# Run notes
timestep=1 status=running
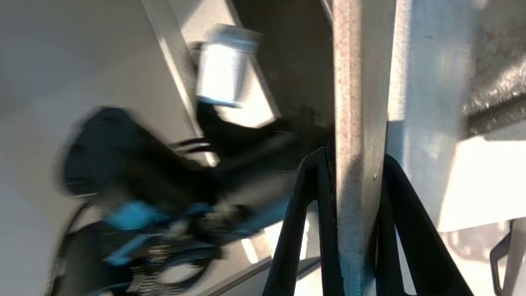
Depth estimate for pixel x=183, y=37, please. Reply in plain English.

Pixel x=183, y=37 sits about 33.9 in away.

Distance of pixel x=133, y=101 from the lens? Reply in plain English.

Its depth is about 31.1 in.

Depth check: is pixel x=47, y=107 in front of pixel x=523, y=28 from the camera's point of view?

no

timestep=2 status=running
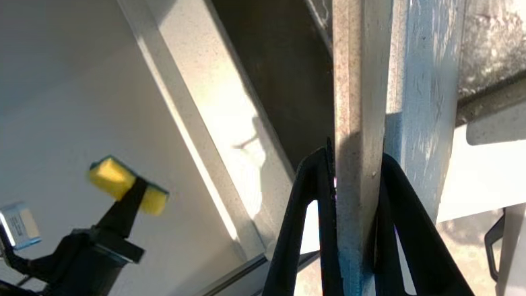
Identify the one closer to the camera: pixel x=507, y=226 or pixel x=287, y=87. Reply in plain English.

Should be pixel x=287, y=87.

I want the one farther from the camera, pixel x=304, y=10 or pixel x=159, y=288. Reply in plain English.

I think pixel x=304, y=10.

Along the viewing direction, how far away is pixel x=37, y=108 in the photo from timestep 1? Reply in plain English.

I'd estimate 27.4 in.

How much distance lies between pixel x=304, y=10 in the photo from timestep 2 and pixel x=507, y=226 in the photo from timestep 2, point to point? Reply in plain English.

30.8 in or so.

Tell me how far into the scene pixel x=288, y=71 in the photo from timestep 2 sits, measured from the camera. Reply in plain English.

Around 30.4 in.

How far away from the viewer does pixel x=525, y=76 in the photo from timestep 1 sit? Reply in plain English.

Pixel x=525, y=76 in the photo from timestep 1 sits about 23.6 in away.

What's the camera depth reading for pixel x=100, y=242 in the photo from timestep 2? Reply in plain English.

Looks like 18.3 in.

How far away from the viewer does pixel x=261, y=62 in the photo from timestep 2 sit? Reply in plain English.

Roughly 29.3 in.

